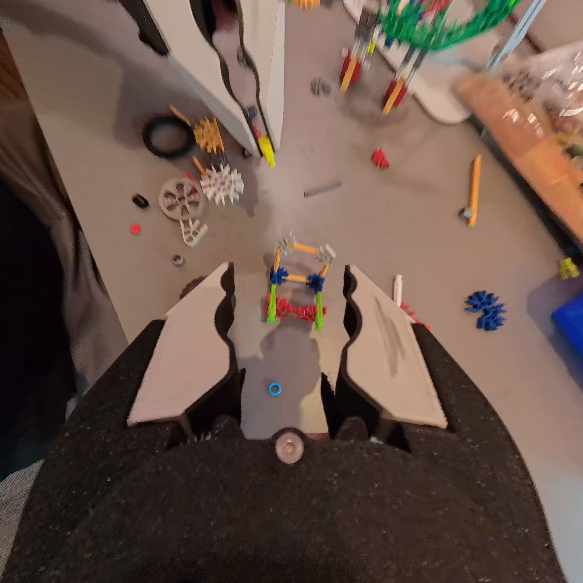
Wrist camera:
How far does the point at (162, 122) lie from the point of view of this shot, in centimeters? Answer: Roughly 23.4 centimeters from the viewpoint.
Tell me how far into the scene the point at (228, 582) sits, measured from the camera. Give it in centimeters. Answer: I'd estimate 3.6 centimeters.
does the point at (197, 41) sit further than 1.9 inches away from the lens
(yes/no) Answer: Yes.
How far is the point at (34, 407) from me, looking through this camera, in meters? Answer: About 0.237 meters from the camera.
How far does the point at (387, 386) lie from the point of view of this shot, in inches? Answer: The depth is 2.7 inches.
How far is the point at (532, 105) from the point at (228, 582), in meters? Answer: The distance is about 0.458 meters.
